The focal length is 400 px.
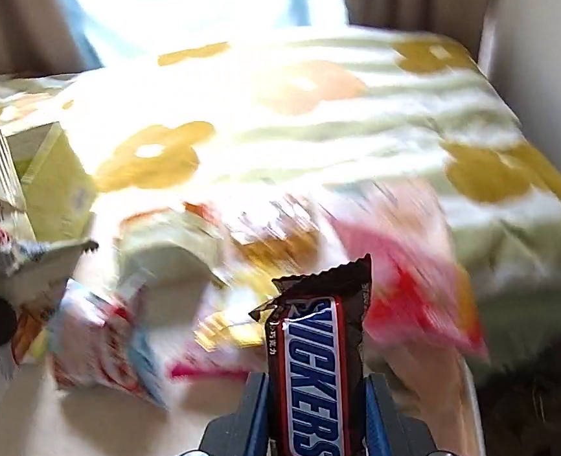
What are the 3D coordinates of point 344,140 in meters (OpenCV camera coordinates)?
(0.118, -0.169, 0.738)

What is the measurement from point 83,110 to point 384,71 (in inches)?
31.16

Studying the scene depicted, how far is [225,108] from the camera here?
33.76 inches

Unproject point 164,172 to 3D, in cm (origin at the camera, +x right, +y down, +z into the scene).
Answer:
(-22.1, -11.0, 73.8)

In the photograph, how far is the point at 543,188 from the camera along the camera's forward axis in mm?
491

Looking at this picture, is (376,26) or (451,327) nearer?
(451,327)

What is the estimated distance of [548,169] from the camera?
0.546m

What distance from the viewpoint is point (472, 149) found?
2.023 ft

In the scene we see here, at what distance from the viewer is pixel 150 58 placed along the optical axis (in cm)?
110.8

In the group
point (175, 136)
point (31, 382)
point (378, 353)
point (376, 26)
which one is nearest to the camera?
point (378, 353)

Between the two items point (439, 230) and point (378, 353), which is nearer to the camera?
point (378, 353)

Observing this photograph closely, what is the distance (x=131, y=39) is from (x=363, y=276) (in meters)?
1.545

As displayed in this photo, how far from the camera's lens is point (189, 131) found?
818mm

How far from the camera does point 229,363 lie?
26.0 centimetres

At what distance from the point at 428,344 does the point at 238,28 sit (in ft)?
4.483

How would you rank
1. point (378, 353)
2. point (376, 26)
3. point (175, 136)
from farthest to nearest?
1. point (376, 26)
2. point (175, 136)
3. point (378, 353)

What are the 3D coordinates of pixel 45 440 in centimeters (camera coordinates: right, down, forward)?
(-22.0, 18.1, 27.6)

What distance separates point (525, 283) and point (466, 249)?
0.098m

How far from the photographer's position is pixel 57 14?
3.880 feet

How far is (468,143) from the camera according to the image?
26.24 inches

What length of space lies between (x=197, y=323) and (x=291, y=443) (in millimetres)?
233

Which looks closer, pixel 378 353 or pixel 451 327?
pixel 451 327

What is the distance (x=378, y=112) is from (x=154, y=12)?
100.6cm
